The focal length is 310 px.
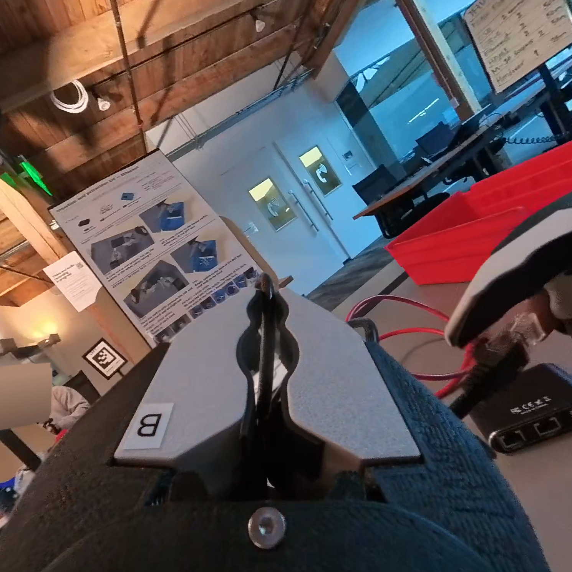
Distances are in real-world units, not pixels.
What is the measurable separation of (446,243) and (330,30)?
581.6cm

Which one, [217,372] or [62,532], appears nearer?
[62,532]

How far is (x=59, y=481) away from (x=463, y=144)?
9.817 ft

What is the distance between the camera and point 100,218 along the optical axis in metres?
0.67

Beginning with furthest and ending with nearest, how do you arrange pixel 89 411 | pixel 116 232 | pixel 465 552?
pixel 116 232 > pixel 89 411 > pixel 465 552

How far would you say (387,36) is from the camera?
17.905ft

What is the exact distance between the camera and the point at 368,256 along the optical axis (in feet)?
16.08

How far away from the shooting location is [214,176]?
16.322 feet

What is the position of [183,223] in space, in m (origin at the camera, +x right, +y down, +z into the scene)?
(-0.229, -0.133, 0.687)

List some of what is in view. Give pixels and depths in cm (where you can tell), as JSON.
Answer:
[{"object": "table", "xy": [559, 525], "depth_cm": 17.5}, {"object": "red ethernet cord", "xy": [412, 329]}, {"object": "red bin", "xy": [499, 233]}, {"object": "instruction board", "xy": [160, 249], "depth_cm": 65.7}, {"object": "black switch", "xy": [539, 413], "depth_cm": 22.1}]

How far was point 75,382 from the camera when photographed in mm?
2416

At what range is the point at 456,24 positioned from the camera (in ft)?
17.14

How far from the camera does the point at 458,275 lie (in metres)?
0.53

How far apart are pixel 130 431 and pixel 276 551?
4.0 centimetres

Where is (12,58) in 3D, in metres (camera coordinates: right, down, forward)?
(-2.211, -1.804, 2.561)

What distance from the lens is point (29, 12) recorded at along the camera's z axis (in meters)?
2.44

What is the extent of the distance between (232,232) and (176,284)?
169 mm

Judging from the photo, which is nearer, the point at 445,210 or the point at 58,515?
the point at 58,515
